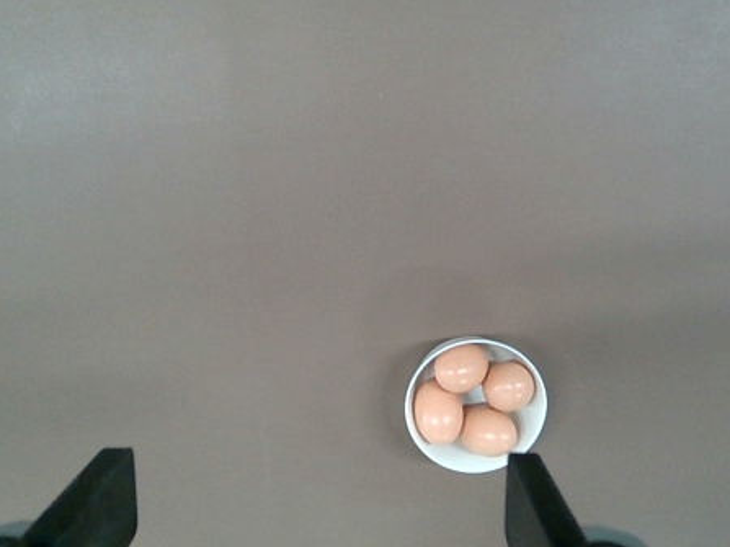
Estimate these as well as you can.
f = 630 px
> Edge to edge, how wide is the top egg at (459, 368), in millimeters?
About 45 millimeters.
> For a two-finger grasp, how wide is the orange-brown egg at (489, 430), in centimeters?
About 4.5 centimeters.
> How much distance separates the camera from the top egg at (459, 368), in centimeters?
About 51.5 centimeters.
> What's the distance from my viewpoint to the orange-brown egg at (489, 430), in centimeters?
About 52.2 centimeters.
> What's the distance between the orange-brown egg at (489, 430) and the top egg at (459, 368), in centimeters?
About 5.9 centimeters.
